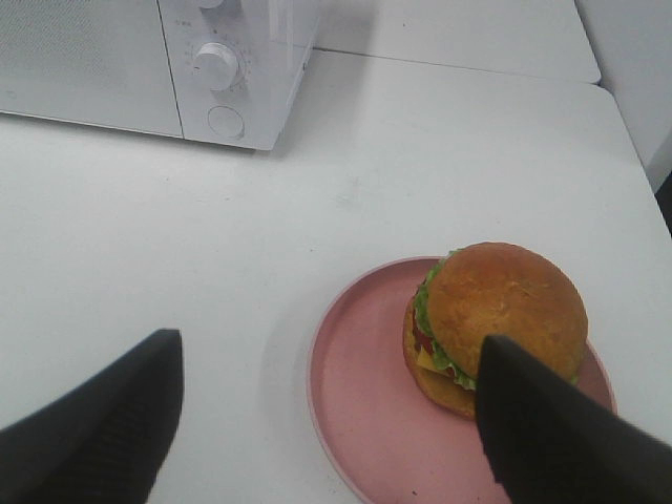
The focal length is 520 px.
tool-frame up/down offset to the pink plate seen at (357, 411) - 6.5 inches down
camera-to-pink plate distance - 13.9 inches
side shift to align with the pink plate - 0.7 inches to the right
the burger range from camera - 11.4 inches
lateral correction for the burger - Right
